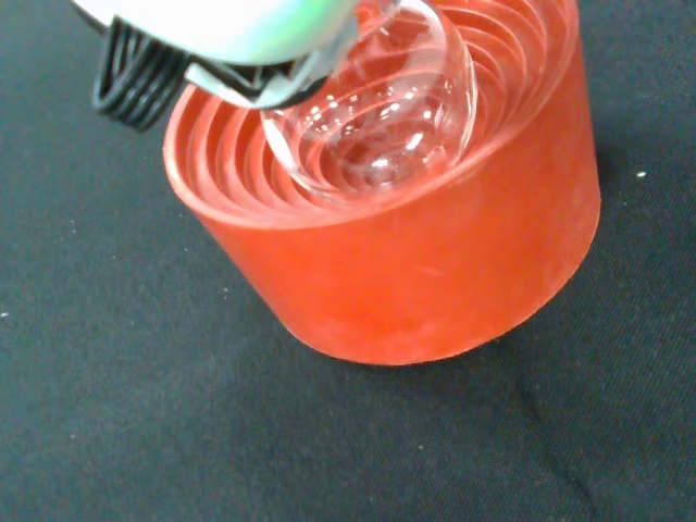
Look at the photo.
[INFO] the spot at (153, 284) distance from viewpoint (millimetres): 205
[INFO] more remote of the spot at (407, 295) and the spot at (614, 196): spot at (614, 196)
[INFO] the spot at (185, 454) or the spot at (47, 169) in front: spot at (185, 454)
